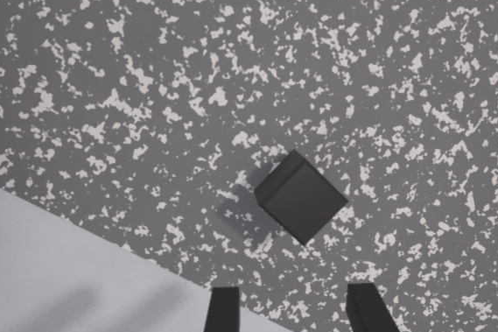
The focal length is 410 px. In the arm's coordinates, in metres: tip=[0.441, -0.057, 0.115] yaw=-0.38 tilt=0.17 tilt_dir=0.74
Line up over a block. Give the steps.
Block: at (298, 197)
Going straight down, the gripper lands at: (263, 215)
Gap right in the picture ~ 0.011 m
Gap up in the picture ~ 0.014 m
Picture right, in the arm's axes = (cos(yaw), sin(yaw)) = (cos(-0.38), sin(-0.38)) = (0.929, -0.371)
Picture up, in the arm's axes = (-sin(yaw), cos(yaw)) = (0.371, 0.929)
Move = gap right * picture right + gap up * picture up = 0.011 * (0.929, -0.371) + 0.014 * (0.371, 0.929) = (0.015, 0.009) m
Target = tip + move = (0.441, -0.057) + (0.015, 0.009) = (0.456, -0.048) m
Length of the move = sqrt(0.015**2 + 0.009**2) = 0.017 m
Lined up already (within 0.02 m)? 0.017 < 0.02, so yes
